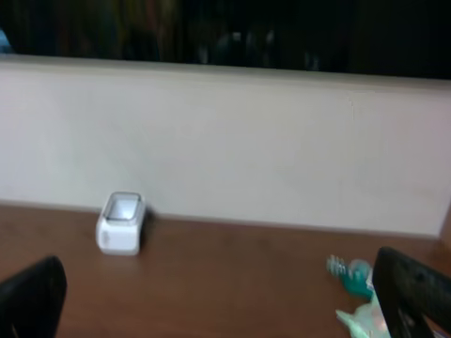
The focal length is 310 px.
> How wide is the small white box scanner seen at (123,212) where the fingers would close on it? In inches, please. Digits only.
3.8
> Camera distance of the small white box scanner seen at (123,212)? In inches, please. Digits only.
26.7
> What's the biggest dimension of the small white box scanner seen at (123,212)? In inches, please. Digits only.
5.5
